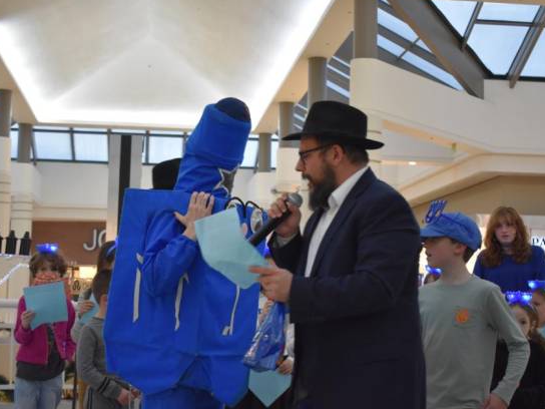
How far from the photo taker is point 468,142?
13.9 metres

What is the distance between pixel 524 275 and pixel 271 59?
39.8ft

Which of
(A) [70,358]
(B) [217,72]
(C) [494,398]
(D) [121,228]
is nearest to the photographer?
(D) [121,228]

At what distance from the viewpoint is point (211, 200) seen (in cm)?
279

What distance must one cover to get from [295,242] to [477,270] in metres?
2.99

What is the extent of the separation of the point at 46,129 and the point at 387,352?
26.7m

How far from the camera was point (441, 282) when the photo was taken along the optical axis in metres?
3.66

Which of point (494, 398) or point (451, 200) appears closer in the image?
point (494, 398)

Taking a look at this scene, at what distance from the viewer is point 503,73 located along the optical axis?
48.8 ft

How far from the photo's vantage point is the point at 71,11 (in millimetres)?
15274

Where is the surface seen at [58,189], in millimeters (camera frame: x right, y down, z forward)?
(-7357, -500, 28001)

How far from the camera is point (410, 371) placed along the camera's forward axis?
7.50 feet

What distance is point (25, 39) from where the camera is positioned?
15.6 meters

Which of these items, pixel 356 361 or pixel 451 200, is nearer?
pixel 356 361

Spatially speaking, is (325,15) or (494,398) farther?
(325,15)

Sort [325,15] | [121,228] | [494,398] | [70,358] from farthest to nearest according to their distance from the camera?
1. [325,15]
2. [70,358]
3. [494,398]
4. [121,228]

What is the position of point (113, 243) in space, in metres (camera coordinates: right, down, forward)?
(-0.96, 0.23, 4.91)

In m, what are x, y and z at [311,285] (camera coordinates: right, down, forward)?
(0.11, 0.22, 2.23)

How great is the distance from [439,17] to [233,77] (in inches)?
237

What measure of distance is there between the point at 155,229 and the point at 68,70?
1685 centimetres

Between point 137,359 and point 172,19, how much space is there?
15.3m

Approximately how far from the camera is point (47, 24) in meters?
15.3

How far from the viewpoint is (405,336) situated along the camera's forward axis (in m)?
2.31
